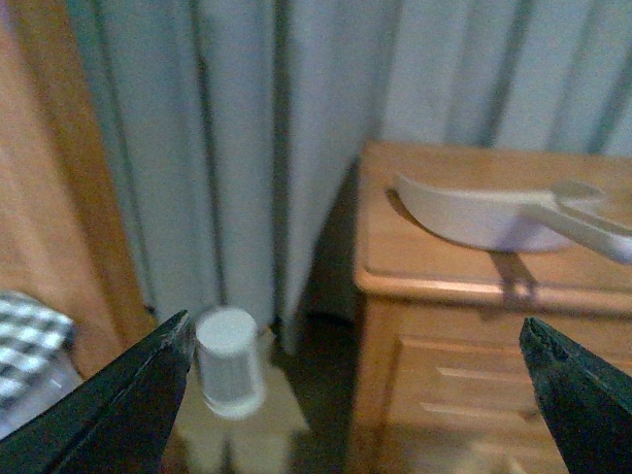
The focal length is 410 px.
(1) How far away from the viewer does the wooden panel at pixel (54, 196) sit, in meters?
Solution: about 0.300 meters
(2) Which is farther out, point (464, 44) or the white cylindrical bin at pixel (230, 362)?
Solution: the white cylindrical bin at pixel (230, 362)
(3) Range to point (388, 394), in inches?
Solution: about 18.9 inches
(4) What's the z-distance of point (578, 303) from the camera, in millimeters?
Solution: about 373 millimeters
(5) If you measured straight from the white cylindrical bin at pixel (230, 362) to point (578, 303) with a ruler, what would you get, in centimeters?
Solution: about 58.4 centimeters
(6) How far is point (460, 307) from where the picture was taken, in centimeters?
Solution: about 40.8 centimeters
